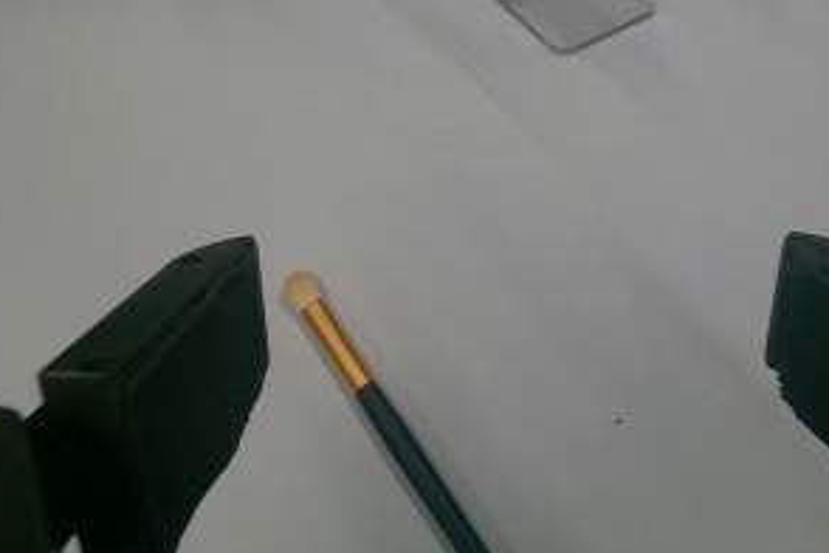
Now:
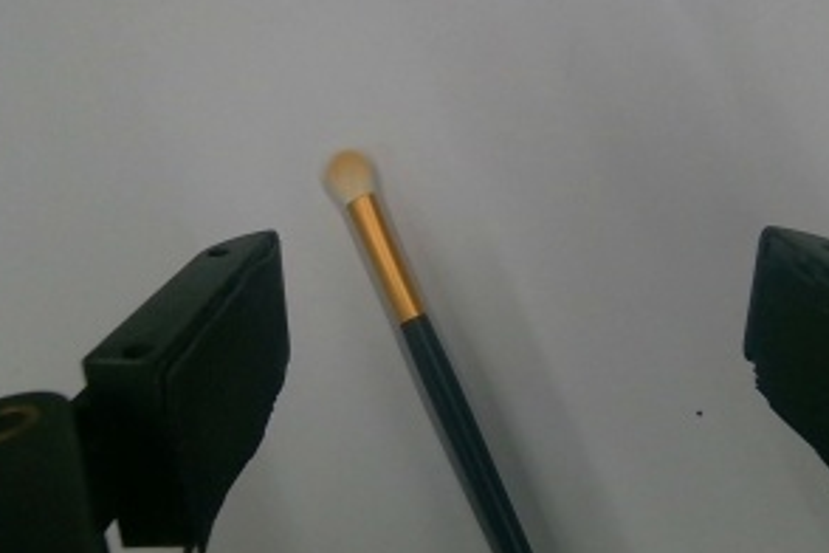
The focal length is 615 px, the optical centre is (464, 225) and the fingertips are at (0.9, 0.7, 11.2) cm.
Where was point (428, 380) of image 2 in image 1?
[383, 433]
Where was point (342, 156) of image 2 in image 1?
[294, 276]
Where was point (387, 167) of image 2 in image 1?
[334, 282]
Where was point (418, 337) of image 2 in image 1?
[371, 400]
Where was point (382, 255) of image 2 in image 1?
[333, 342]
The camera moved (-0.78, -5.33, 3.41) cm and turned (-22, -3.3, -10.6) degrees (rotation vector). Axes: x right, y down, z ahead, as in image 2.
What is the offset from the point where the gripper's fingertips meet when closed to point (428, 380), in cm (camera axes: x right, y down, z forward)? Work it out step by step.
Same point in image 1: (383, 433)
Lens distortion: small
Without the rotation = (383, 433) rotated by (22, 3.3, 10.6) degrees = (408, 176)
Shift in y = 176 - 380 = -204 px
Pixels from centre = 176 - 225 = -49 px
Depth = (focal length * move down - pixels from centre * move ahead) / shift = (615 * (-5.33) - (-49) * 3.41) / (-204) = (-3277.95 - (-167.09)) / (-204) = -3110.86 / (-204) = 15.2 cm
Right of the camera = (x - centre x) * depth / focal length = (428 - 464) * 15.2 / 615 = -0.9 cm
Down from the camera = (y - centre y) * depth / focal length = (380 - 225) * 15.2 / 615 = 3.8 cm
From the fingertips = (right, down, depth) - fingertips = (-0.9, 3.8, 15.2) - (0.9, 0.7, 11.2) = (-1.8, 3.1, 4.0) cm
Would the fingertips close on that exact spot? no
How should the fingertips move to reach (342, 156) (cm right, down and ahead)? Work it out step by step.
Same point in image 1: (294, 276)
Lens distortion: small
Without the rotation = (294, 276) rotated by (22, 3.3, 10.6) degrees = (340, 5)
Shift in y = 5 - 156 = -151 px
Pixels from centre = 5 - 225 = -220 px
Depth = (focal length * move down - pixels from centre * move ahead) / shift = (615 * (-5.33) - (-220) * 3.41) / (-151) = (-3277.95 - (-750.2)) / (-151) = -2527.75 / (-151) = 16.7 cm
Right of the camera = (x - centre x) * depth / focal length = (342 - 464) * 16.7 / 615 = -3.3 cm
Down from the camera = (y - centre y) * depth / focal length = (156 - 225) * 16.7 / 615 = -1.9 cm
From the fingertips = (right, down, depth) - fingertips = (-3.3, -1.9, 16.7) - (0.9, 0.7, 11.2) = (-4.2, -2.6, 5.5) cm
Would the fingertips close on that exact spot? no
